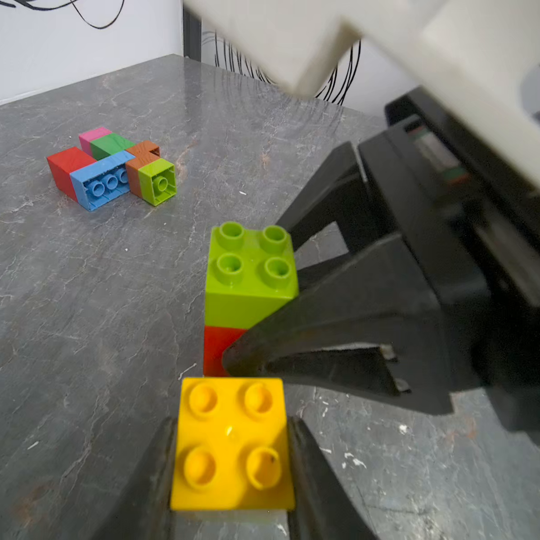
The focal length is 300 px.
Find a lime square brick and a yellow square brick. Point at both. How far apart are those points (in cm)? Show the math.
Lime square brick: pixel (251, 278), depth ≈ 10.4 cm
Yellow square brick: pixel (233, 473), depth ≈ 8.0 cm
Difference in the image plane ≈ 4.8 cm
Depth difference = 10.4 - 8.0 = 2.4 cm
Distance = √(difference in the image plane² + depth difference²) = √(4.8² + 2.4²) = 5.4 cm
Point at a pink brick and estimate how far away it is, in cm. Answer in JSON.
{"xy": [101, 132], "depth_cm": 34.1}
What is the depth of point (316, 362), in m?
0.12
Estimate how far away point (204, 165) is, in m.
0.38
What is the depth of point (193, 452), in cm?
8.0
